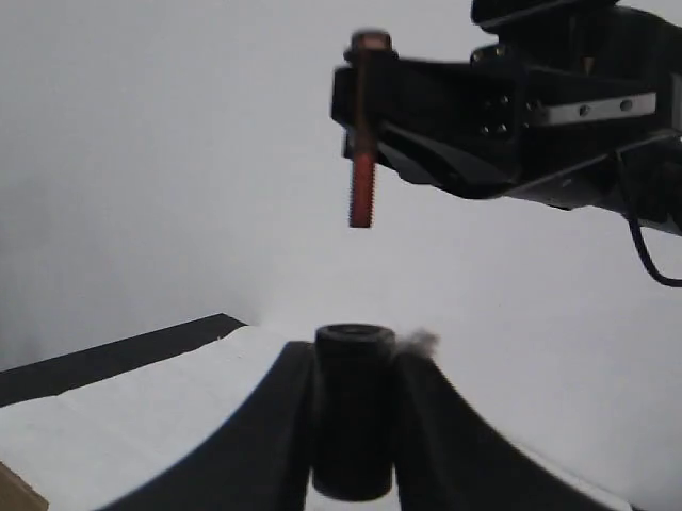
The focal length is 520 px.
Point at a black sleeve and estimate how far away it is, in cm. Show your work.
Location: (353, 415)
Endpoints: (317, 411), (390, 413)
Size in the image = sqrt((390 - 317)^2 + (413 - 411)^2) = 73 px
Physical size: about 1.5 cm
Distance from the camera = focal length * physical size / size in the image = 520 * 1.5 / 73 = 10.7 cm
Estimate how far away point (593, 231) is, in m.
0.62
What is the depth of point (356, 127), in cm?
20.4
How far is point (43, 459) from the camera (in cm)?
46.4
